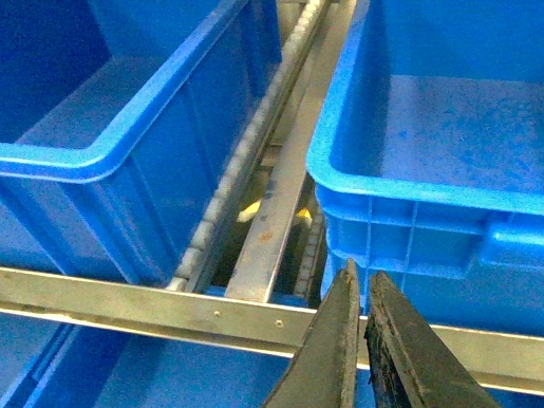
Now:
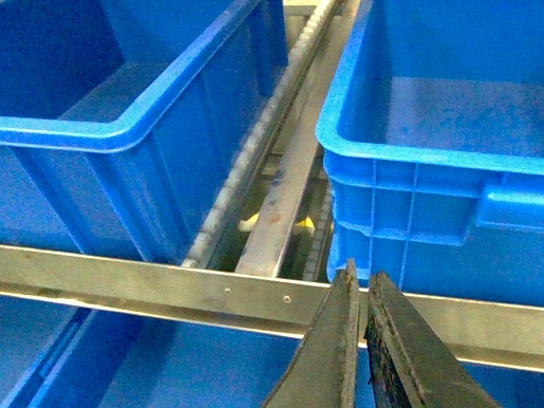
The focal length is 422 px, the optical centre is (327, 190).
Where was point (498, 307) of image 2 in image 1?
[500, 336]
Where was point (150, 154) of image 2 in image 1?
[130, 176]
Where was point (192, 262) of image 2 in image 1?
[181, 281]
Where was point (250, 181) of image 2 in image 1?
[244, 185]
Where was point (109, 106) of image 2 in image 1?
[93, 106]
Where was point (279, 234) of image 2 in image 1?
[270, 254]
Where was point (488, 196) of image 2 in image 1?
[493, 235]
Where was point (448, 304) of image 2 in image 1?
[448, 332]
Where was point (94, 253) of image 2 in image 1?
[76, 273]
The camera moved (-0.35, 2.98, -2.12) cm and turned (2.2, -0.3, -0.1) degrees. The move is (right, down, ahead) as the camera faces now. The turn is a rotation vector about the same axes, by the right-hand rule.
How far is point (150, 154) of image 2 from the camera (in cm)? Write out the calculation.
In image 1: (130, 176)
Lens distortion: small
Without the rotation = (130, 176) rotated by (-2.2, 0.3, 0.1) degrees = (133, 192)
Parallax in y = 192 − 154 = 38 px
Pixels from centre = 192 − 190 = 2 px
Depth = (focal length × move down − pixels from centre × move ahead) / parallax = (422 × 2.98 − 2 × (-2.12)) / 38 = (1257.56 − (-4.24)) / 38 = 1261.8 / 38 = 33.2 cm
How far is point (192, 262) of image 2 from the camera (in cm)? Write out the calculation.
In image 1: (181, 281)
Lens distortion: small
Without the rotation = (181, 281) rotated by (-2.2, 0.3, 0.1) degrees = (182, 298)
Parallax in y = 298 − 262 = 36 px
Pixels from centre = 298 − 190 = 108 px
Depth = (focal length × move down − pixels from centre × move ahead) / parallax = (422 × 2.98 − 108 × (-2.12)) / 36 = (1257.56 − (-228.96)) / 36 = 1486.52 / 36 = 41.3 cm
